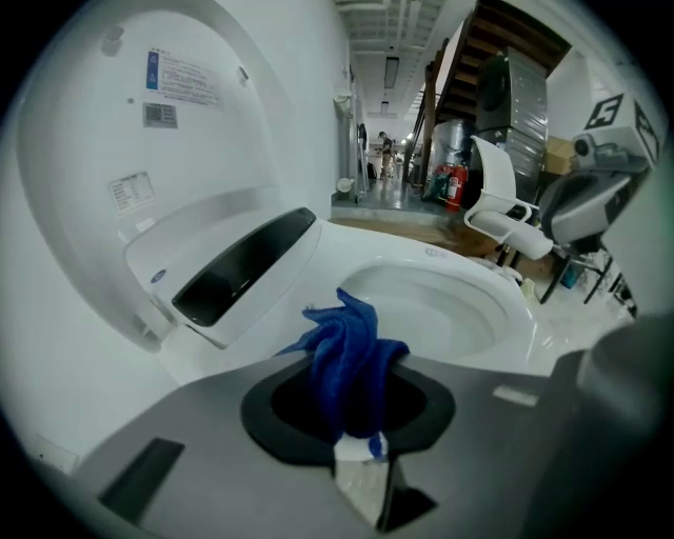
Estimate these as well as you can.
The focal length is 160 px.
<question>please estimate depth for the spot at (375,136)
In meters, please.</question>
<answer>The depth is 4.00 m.</answer>
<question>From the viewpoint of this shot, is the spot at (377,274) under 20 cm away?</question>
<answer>No</answer>
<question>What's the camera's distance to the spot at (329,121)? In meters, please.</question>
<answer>Maybe 0.94 m.</answer>
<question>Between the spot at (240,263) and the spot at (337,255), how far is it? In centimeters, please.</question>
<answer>I get 17 cm.</answer>
